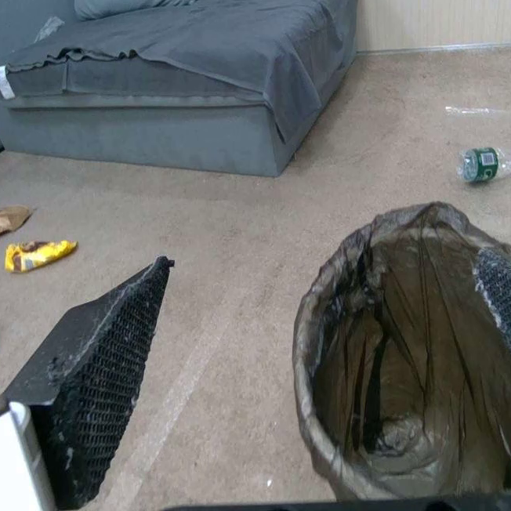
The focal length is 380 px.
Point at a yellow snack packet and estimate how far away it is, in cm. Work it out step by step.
Position in the image: (24, 257)
Endpoints: (4, 259), (72, 251)
Size in the image = √((72 − 4)² + (259 − 251)²) = 68 px
Actual size ≈ 16.5 cm
Distance from the camera = focal length × actual size ÷ size in the image = 380 × 16.5 ÷ 68 = 92.2 cm
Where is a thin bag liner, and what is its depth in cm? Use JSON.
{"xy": [418, 406], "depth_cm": 47.9}
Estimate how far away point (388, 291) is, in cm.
43.1
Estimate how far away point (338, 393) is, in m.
0.429
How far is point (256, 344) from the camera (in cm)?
65.0
